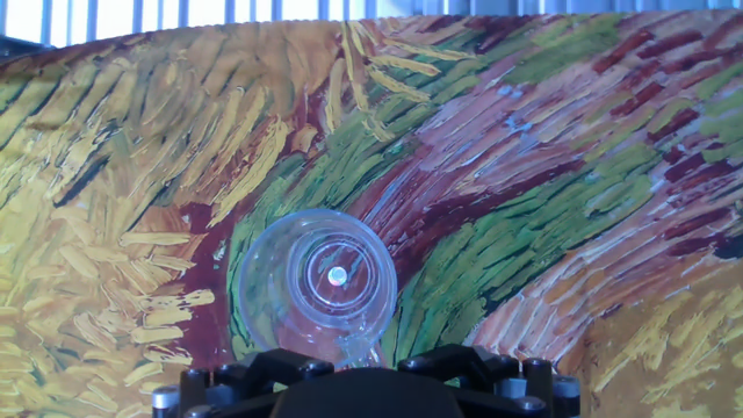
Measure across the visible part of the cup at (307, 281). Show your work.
Real size ≈ 12.5 cm
Edge pixels: (241, 268), (394, 300)
Apparent size = √((394 − 241)² + (300 − 268)²) = 156 px
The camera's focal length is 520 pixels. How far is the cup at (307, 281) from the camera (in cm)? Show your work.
Distance = focal length × real size ÷ apparent size = 520 × 12.5 ÷ 156 = 41.7 cm
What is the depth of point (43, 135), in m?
0.436
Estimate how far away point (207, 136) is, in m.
0.431
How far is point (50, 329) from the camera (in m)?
0.424
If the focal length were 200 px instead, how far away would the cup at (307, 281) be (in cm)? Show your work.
Distance = focal length × real size ÷ apparent size = 200 × 12.5 ÷ 156 = 16.0 cm
